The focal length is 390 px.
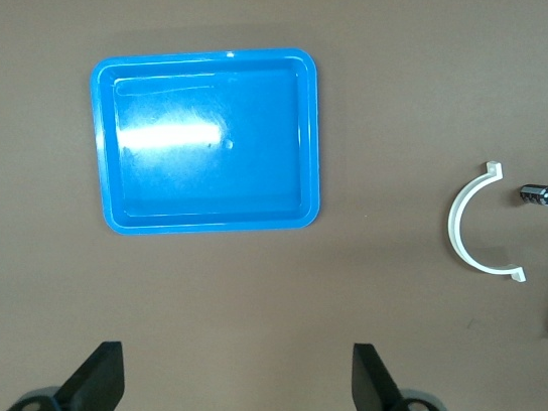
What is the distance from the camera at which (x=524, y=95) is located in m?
0.612

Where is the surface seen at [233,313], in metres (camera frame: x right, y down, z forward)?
(-0.068, 0.181, 0.644)

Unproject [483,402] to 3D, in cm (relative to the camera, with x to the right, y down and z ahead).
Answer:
(36.3, 34.2, 67.3)

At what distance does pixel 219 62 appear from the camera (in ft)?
1.894

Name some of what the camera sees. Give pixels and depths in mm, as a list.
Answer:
- blue tray (108, 173): 590 mm

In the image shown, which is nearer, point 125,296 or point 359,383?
point 359,383

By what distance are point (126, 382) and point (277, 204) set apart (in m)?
0.404

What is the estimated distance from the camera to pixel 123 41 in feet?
1.935

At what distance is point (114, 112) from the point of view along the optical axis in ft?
1.967

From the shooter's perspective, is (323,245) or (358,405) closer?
(358,405)

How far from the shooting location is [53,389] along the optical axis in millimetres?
653

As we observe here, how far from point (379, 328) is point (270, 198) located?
0.936ft

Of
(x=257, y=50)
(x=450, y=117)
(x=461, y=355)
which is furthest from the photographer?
(x=461, y=355)

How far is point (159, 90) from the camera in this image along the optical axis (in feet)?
1.964

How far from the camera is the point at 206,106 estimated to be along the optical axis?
604mm

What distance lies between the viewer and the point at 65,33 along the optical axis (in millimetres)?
586

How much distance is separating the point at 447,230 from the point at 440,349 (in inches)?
8.08

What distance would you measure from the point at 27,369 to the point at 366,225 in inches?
24.68
